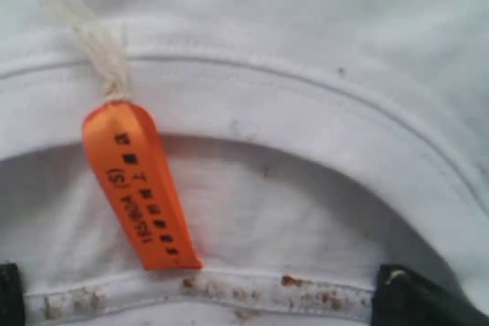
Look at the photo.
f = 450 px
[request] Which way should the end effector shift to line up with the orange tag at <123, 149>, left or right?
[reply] left
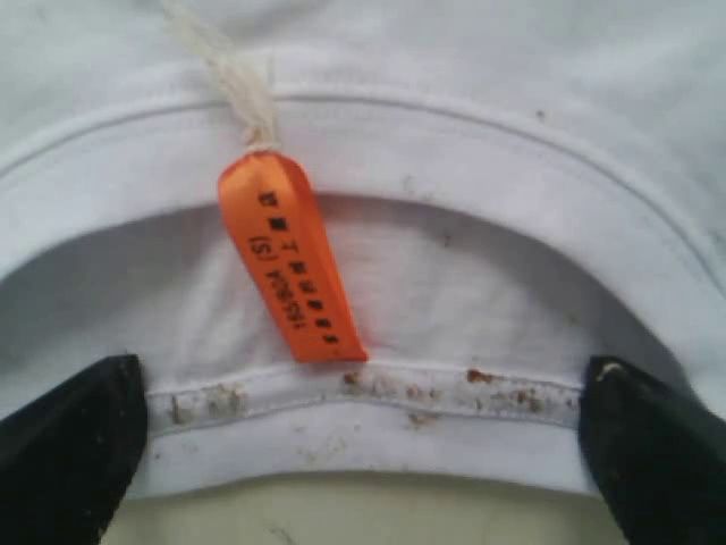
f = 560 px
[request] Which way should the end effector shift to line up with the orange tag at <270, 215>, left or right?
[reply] left
